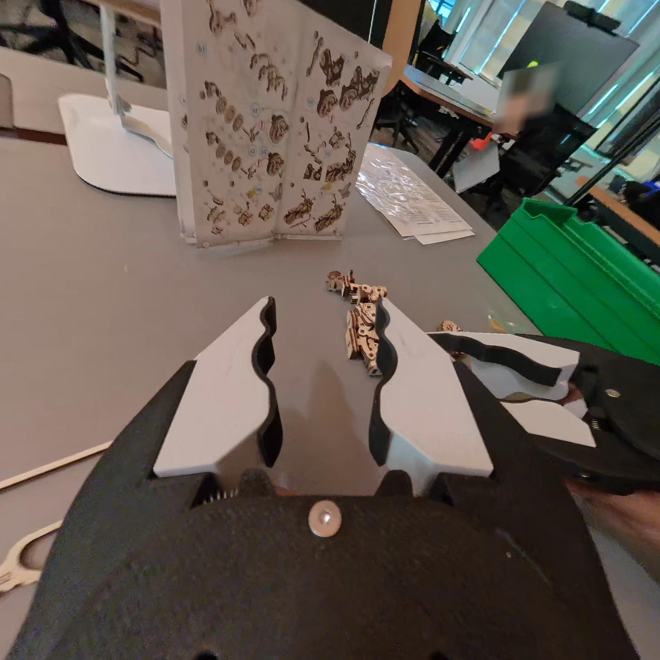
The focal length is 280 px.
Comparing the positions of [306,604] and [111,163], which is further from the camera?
[111,163]

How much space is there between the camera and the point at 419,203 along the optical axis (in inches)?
19.61

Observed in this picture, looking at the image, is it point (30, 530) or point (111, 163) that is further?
point (111, 163)

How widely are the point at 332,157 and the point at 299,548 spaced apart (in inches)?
11.72

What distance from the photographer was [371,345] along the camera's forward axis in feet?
0.745

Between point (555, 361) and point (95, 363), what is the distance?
0.285m

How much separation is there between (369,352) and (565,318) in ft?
1.037

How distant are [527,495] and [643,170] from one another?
6990 millimetres

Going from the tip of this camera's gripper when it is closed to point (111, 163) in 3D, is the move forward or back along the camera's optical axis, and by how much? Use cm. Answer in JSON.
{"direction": "forward", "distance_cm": 10.0}

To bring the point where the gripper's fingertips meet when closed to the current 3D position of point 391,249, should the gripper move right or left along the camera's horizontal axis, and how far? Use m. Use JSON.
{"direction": "right", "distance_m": 0.081}

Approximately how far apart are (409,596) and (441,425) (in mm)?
38

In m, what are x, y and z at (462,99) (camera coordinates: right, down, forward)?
(1.108, -1.931, 2.316)

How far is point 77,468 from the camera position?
13.1 cm

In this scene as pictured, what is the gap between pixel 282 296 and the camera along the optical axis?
244 millimetres

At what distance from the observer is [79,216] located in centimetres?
21.1

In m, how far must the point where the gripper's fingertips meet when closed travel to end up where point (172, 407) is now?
0.095

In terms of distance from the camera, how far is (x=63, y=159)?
0.238 m

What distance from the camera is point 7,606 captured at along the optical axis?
0.335ft

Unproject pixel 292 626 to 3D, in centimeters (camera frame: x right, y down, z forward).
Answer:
(-0.5, 4.2, 3.9)

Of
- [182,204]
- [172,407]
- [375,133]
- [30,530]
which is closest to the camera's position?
[172,407]

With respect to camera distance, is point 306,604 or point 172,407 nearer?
point 306,604

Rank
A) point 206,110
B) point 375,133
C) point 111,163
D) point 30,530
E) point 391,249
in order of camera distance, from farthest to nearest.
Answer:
point 375,133 > point 391,249 > point 111,163 > point 206,110 > point 30,530

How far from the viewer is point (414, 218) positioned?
1.475ft

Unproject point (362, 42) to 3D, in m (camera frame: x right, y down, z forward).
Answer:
(0.025, -0.227, 0.219)

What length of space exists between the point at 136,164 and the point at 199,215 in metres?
0.124

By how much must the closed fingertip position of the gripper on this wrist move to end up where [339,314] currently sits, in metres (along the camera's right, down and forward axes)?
(0.009, 0.000, 0.106)

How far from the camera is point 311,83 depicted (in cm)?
21.7
